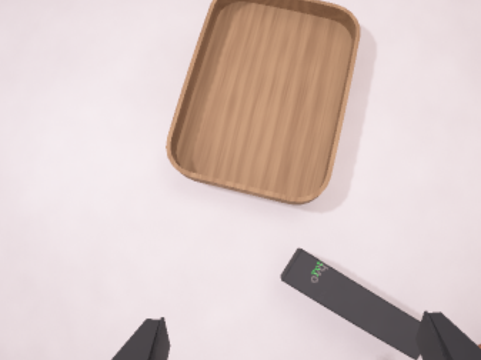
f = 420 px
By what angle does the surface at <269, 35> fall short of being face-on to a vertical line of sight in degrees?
0
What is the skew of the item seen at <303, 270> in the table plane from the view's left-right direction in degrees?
33
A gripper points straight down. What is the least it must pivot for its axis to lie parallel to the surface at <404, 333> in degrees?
90
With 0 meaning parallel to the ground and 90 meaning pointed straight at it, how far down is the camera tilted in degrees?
80
